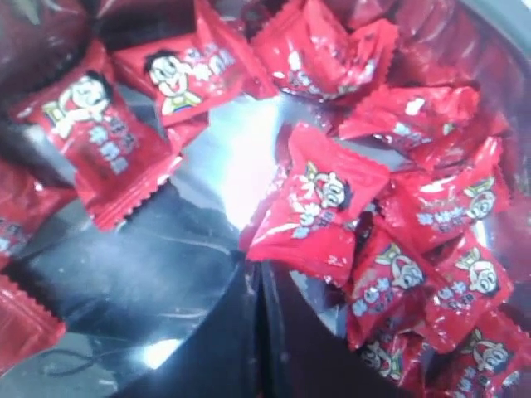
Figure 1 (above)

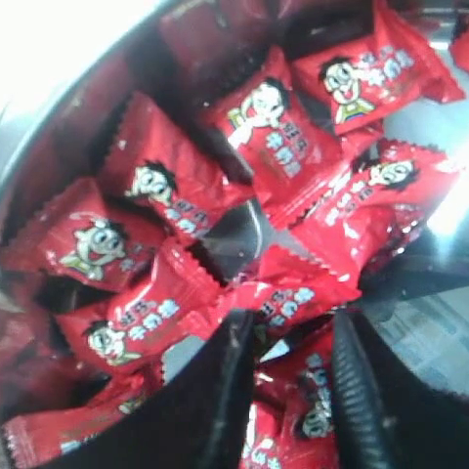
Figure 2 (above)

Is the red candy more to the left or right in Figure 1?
left
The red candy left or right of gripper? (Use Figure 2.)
right
